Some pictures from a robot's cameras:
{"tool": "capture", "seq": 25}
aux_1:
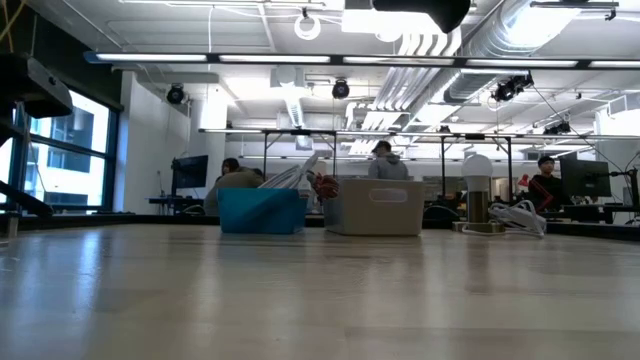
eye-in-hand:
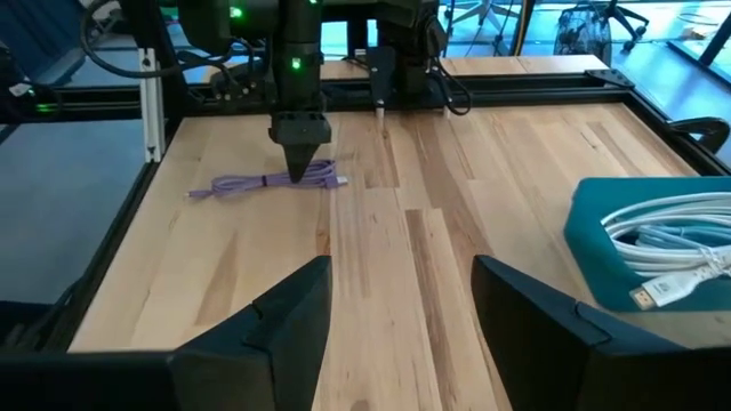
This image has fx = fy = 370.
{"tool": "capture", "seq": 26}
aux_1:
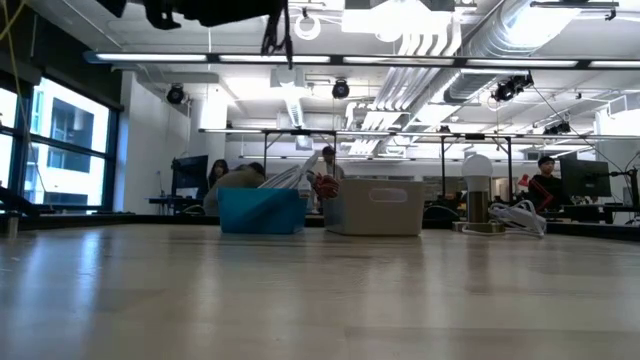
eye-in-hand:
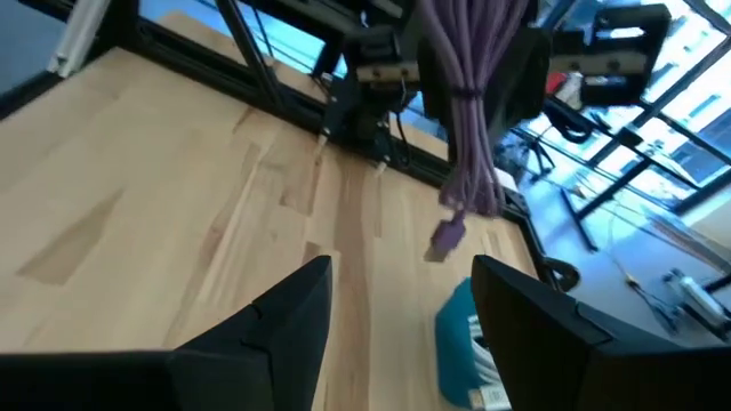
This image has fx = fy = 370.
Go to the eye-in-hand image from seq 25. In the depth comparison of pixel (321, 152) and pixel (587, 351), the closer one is pixel (587, 351).
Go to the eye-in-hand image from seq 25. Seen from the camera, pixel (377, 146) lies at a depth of 52 centimeters.
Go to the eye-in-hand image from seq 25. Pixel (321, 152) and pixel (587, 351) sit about 47 centimeters from each other.
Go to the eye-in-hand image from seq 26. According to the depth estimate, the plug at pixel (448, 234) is 20 centimeters from the camera.
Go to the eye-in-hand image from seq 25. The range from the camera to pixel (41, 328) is 31 centimeters.
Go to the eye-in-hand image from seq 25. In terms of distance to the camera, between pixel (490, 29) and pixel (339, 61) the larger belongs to pixel (490, 29).
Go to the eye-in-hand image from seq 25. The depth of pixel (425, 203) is 44 centimeters.
